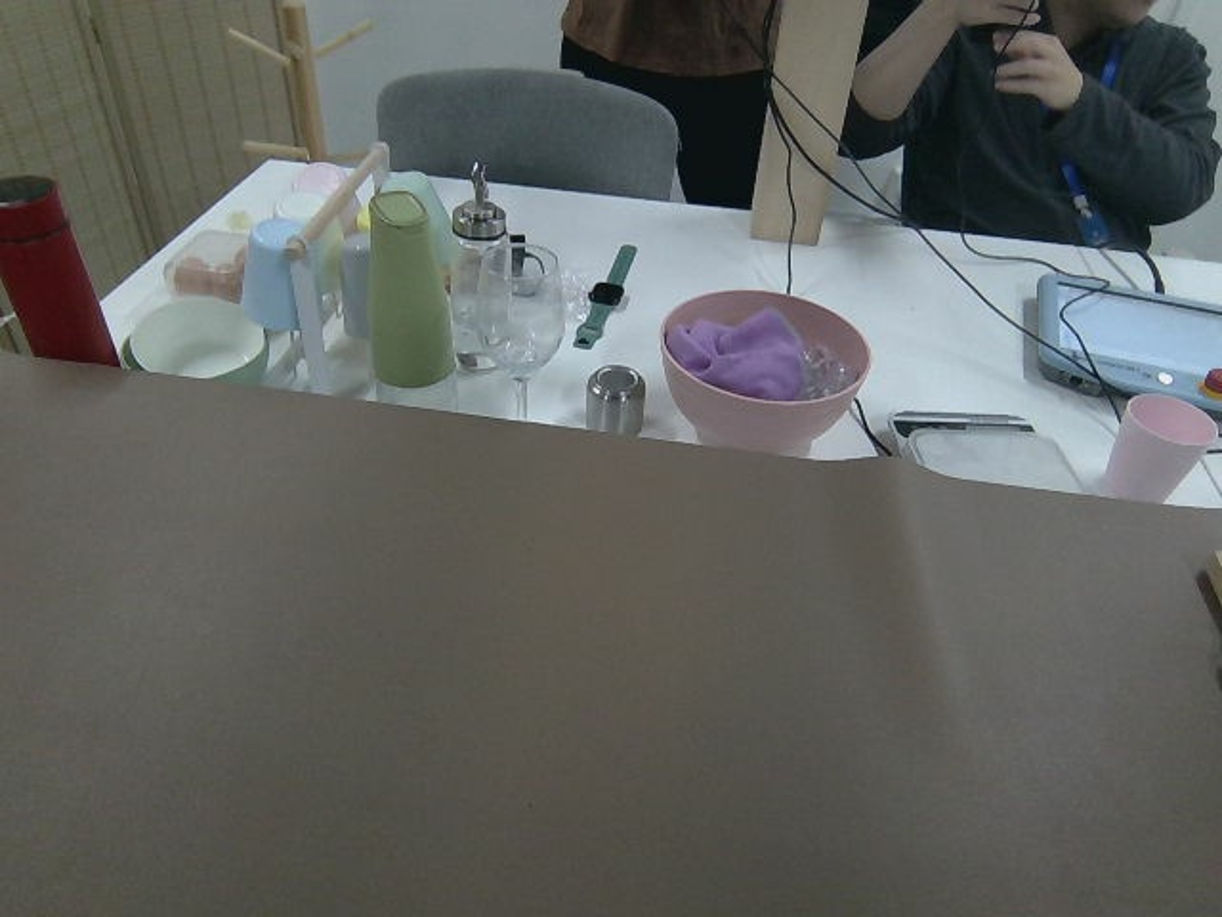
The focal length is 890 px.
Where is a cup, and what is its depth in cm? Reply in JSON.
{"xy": [1165, 438], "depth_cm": 76.6}
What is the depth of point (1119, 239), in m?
1.37
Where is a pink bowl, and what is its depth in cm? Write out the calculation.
Pixel: (728, 419)
Endpoints: (663, 358), (860, 383)
Span in pixels = √((860 − 663)² + (383 − 358)²) = 199 px
Actual span ≈ 18.3 cm
Distance = focal length × actual span ÷ span in pixels = 890 × 18.3 ÷ 199 = 81.8 cm
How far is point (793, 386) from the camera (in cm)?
78.0
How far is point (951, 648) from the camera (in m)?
0.55
